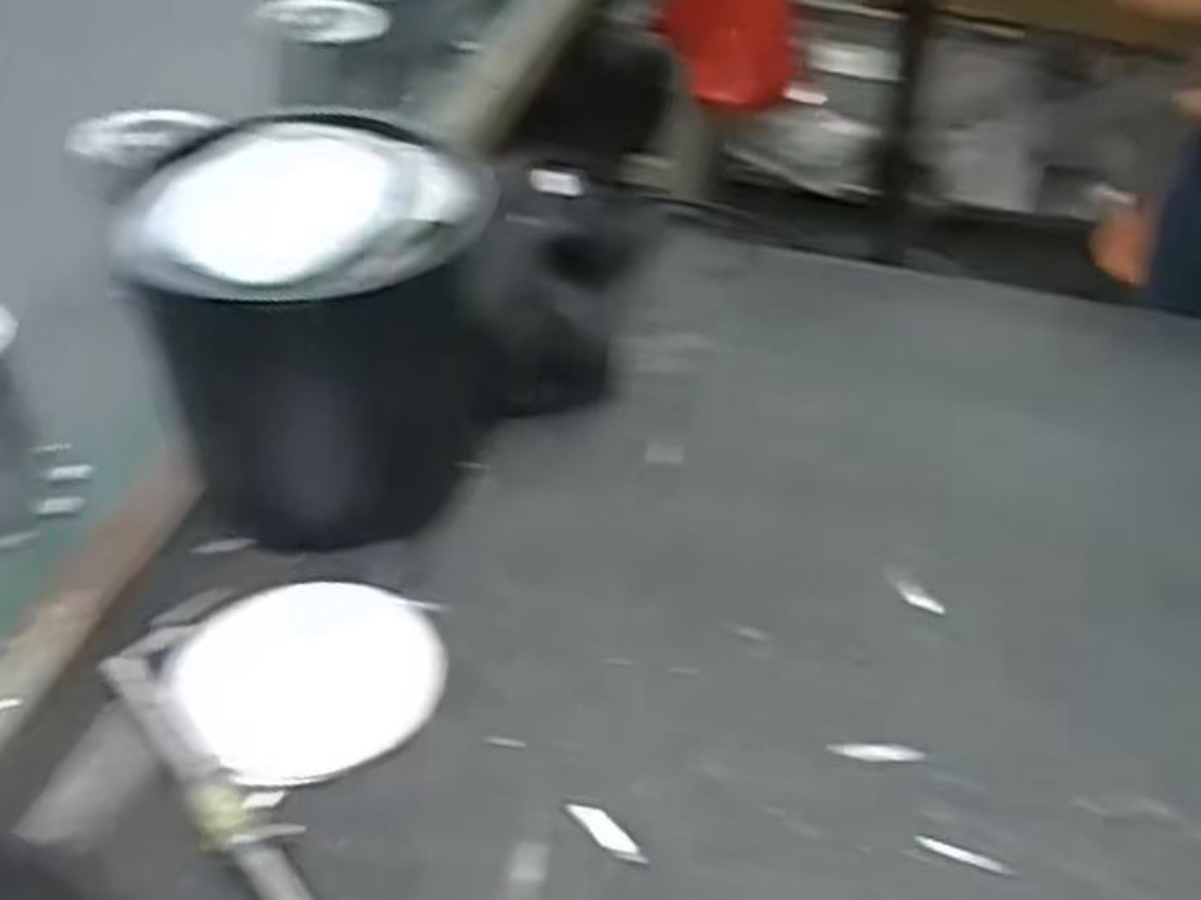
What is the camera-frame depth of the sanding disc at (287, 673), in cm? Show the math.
Edge pixels: (160, 681), (446, 681)
Real span across the line of sight: about 14.1 cm
Span in pixels = 446 - 160 = 286 px
Focal length: about 1290 px
Distance = focal length * real span / span in pixels = 1290 * 14.1 / 286 = 63.6 cm
